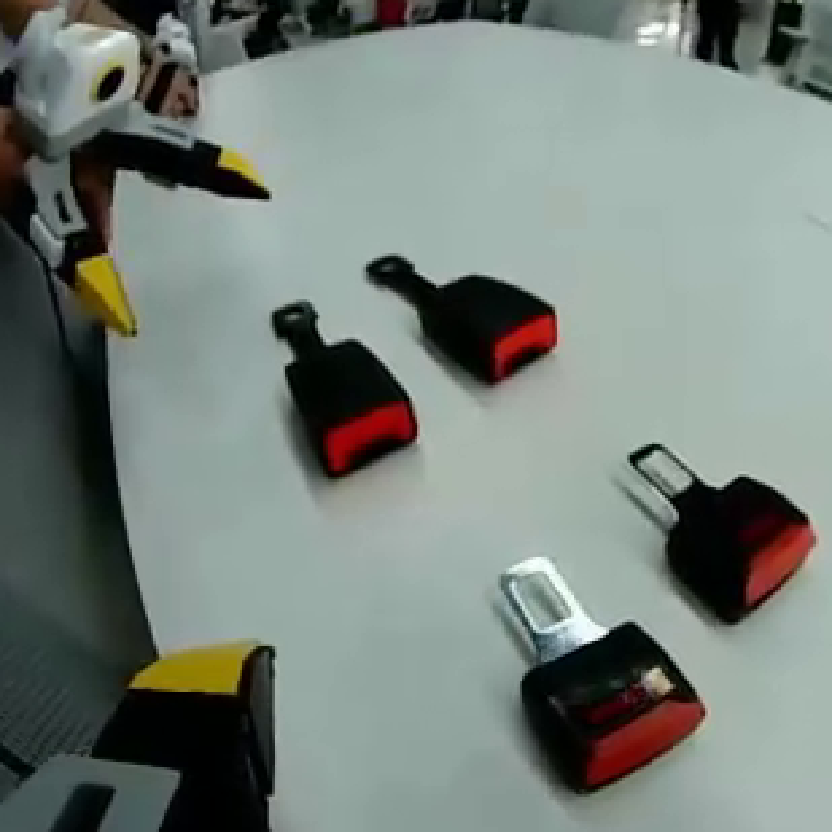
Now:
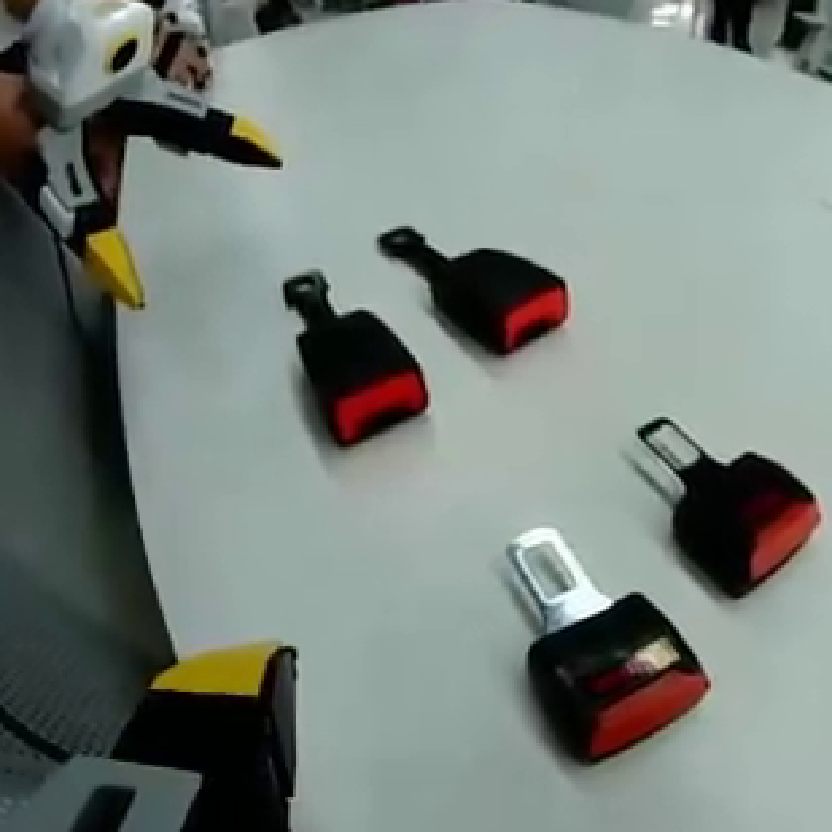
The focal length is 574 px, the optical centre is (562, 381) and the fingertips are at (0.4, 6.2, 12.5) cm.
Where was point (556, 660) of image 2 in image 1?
[549, 690]
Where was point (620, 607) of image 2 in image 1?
[614, 636]
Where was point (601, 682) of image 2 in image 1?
[596, 712]
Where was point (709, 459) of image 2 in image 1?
[702, 483]
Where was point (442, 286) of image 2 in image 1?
[432, 314]
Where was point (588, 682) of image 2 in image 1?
[582, 712]
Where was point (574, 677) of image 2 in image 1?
[568, 707]
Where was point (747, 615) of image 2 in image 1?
[742, 641]
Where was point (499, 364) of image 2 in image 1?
[489, 393]
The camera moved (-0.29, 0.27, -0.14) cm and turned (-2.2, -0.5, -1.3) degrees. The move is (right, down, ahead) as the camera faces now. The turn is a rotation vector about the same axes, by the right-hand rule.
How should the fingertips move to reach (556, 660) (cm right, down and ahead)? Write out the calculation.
Same point in image 1: (549, 690)
Lens distortion: too large to triangulate
Depth ≈ 17.5 cm
Right of the camera ≈ -0.2 cm
Down from the camera ≈ 9.3 cm
From the fingertips = (right, down, depth) − fingertips = (-0.2, 9.3, 17.5) − (0.4, 6.2, 12.5) = (-0.6, 3.1, 5.0) cm
Between the fingers? no
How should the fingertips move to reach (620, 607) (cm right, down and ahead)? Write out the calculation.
Same point in image 1: (614, 636)
Lens distortion: too large to triangulate
Depth ≈ 19.0 cm
Right of the camera ≈ 2.1 cm
Down from the camera ≈ 7.9 cm
From the fingertips = (right, down, depth) − fingertips = (2.1, 7.9, 19.0) − (0.4, 6.2, 12.5) = (1.7, 1.7, 6.5) cm
Between the fingers? no
